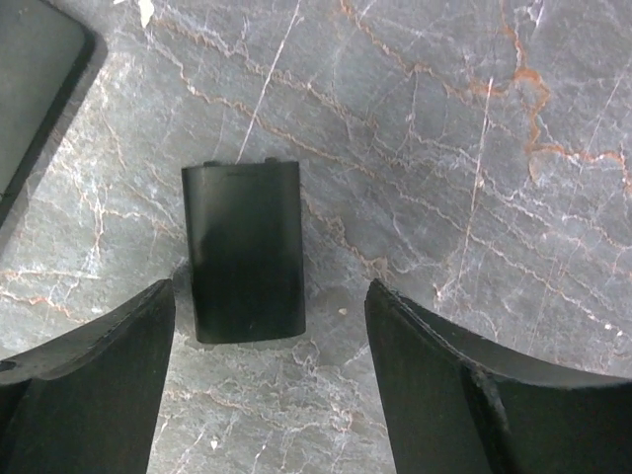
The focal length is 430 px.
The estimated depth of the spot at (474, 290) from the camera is 17.3 cm.
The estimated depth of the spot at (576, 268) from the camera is 17.9 cm.
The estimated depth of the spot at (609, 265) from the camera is 18.2 cm.
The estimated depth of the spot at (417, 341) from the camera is 9.7 cm.
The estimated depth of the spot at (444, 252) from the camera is 16.6 cm.
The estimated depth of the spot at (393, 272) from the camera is 16.4 cm.
